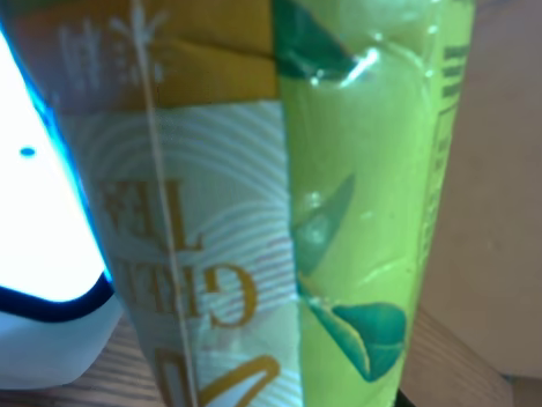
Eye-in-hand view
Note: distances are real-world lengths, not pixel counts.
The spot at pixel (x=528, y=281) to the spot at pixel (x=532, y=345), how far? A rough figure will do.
around 209mm
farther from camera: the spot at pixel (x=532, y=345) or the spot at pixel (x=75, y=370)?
the spot at pixel (x=532, y=345)
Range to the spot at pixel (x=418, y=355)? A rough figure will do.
around 385mm
